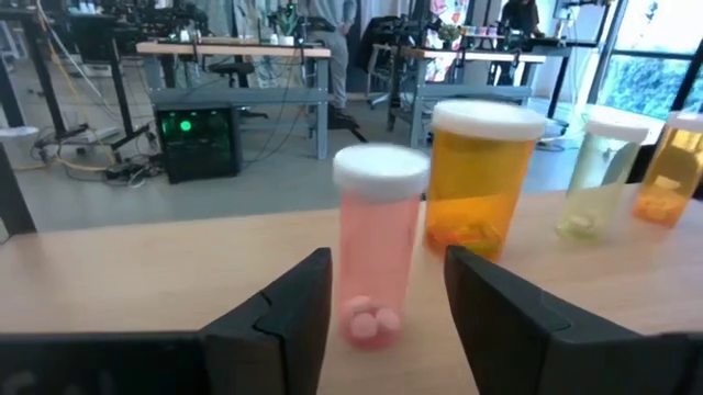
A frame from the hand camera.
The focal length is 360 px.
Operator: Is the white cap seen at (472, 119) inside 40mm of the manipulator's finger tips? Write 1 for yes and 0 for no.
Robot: 0
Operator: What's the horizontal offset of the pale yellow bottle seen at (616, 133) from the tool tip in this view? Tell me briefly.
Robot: Just about 110mm right.
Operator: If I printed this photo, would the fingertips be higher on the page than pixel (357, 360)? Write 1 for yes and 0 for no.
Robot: 1.
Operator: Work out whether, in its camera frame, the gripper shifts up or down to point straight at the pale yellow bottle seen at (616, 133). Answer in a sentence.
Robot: Go up to aim at the pale yellow bottle seen at (616, 133).
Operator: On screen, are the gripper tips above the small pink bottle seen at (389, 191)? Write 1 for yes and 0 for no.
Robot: 0.
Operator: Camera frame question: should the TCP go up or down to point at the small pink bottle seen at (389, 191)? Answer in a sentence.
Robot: That's a move up.
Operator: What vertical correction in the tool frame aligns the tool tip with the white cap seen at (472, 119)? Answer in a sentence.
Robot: The gripper's vertical error to the white cap seen at (472, 119), expressed in its own frame, is 38mm up.
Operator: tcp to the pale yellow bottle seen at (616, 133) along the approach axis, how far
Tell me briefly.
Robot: Around 67mm to go.
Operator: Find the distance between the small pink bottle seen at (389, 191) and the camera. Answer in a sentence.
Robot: The small pink bottle seen at (389, 191) sits about 94mm away.
